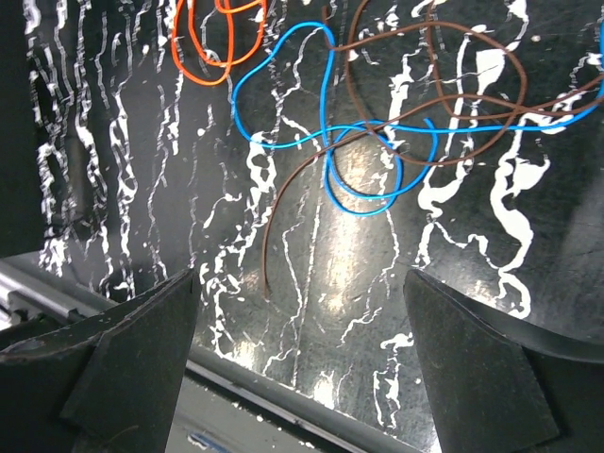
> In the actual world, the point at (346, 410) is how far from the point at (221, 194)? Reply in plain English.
From the point at (346, 410) to the point at (221, 194) it is 19.6 cm.
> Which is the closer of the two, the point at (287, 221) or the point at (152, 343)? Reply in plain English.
In the comparison between the point at (287, 221) and the point at (152, 343), the closer to the camera is the point at (152, 343).
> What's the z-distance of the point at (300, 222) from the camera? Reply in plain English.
The camera is separated from the point at (300, 222) by 27.1 cm.
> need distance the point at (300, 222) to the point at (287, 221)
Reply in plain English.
From the point at (300, 222) to the point at (287, 221) it is 1.1 cm.
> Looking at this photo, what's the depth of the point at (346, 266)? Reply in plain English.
The distance between the camera and the point at (346, 266) comes out to 26.0 cm.
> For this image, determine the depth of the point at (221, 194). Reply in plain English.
The image puts the point at (221, 194) at a depth of 30.2 cm.
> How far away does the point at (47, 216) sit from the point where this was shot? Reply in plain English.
From the viewpoint of this photo, the point at (47, 216) is 43.7 cm away.
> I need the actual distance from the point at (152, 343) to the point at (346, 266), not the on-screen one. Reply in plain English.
A string stretched from the point at (152, 343) to the point at (346, 266) would measure 17.3 cm.
